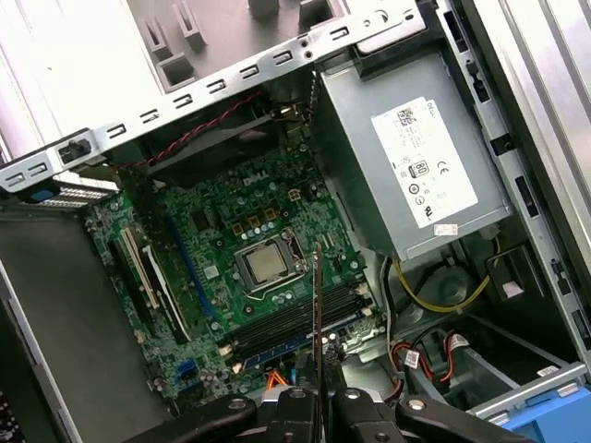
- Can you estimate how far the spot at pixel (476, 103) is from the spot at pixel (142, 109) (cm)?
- 20.4 centimetres
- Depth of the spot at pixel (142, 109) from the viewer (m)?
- 0.219 metres
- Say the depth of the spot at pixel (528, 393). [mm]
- 228 millimetres
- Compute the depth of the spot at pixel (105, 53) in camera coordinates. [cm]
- 38.7 centimetres
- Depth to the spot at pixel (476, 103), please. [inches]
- 8.9 inches
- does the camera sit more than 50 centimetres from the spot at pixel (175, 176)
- no
